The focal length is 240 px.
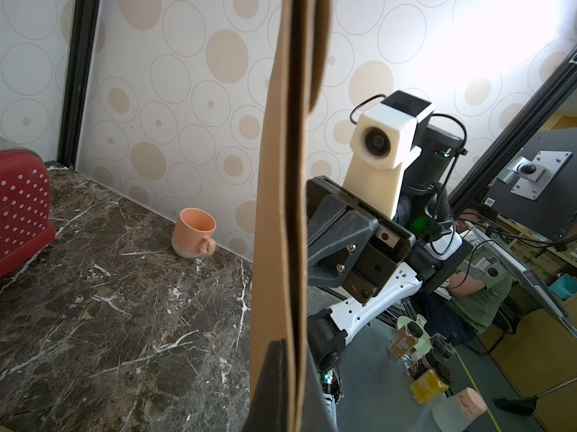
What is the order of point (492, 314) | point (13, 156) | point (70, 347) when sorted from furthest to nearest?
1. point (492, 314)
2. point (70, 347)
3. point (13, 156)

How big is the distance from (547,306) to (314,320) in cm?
54.6

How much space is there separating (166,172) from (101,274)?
331mm

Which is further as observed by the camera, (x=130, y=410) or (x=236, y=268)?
(x=236, y=268)

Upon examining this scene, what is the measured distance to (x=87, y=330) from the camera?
38.7 cm

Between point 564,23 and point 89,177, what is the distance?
4.086ft

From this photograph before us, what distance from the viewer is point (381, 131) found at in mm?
153

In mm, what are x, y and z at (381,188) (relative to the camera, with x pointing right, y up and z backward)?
(74, 20, -194)

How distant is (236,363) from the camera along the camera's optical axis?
47.1 centimetres

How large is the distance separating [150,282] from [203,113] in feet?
1.352

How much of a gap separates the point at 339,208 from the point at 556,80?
2.356ft

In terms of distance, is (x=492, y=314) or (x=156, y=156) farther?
(x=492, y=314)

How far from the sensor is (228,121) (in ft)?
2.113

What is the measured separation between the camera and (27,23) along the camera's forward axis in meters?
0.476

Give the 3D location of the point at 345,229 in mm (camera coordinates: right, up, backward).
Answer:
(42, -10, -180)

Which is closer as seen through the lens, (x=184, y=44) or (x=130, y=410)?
(x=130, y=410)

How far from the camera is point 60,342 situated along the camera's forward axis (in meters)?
0.358

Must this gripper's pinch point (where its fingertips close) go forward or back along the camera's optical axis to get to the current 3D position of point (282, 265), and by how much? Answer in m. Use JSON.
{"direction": "back", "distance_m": 0.025}

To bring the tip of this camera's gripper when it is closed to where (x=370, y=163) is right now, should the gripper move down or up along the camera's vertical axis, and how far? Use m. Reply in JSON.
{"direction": "up", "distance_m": 0.084}

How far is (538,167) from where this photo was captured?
60.4cm

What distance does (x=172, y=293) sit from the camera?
0.516m

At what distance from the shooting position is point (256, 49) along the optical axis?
57.7 cm

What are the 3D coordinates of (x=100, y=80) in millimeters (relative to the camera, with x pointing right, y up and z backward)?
(-492, 332, -626)

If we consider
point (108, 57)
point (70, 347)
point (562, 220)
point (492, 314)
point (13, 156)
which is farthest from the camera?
point (492, 314)

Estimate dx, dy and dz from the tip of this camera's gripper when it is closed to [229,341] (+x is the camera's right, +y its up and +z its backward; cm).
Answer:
(-12.2, -19.2, -40.1)

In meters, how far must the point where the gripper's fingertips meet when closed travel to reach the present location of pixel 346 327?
0.398

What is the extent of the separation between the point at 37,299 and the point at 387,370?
77.6cm
